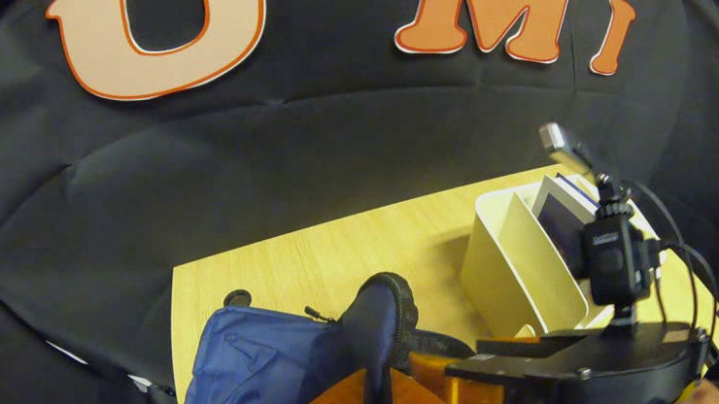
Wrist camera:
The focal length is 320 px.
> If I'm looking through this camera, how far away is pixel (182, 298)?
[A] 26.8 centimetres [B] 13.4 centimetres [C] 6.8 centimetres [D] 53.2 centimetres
D
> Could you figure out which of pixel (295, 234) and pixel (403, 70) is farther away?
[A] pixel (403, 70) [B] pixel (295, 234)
B
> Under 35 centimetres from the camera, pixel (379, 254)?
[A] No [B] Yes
A
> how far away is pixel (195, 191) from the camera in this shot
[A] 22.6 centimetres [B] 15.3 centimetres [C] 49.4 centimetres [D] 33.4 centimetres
C
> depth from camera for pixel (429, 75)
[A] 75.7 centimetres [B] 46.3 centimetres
B
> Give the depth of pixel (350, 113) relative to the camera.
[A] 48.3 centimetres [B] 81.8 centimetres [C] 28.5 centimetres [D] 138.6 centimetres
A
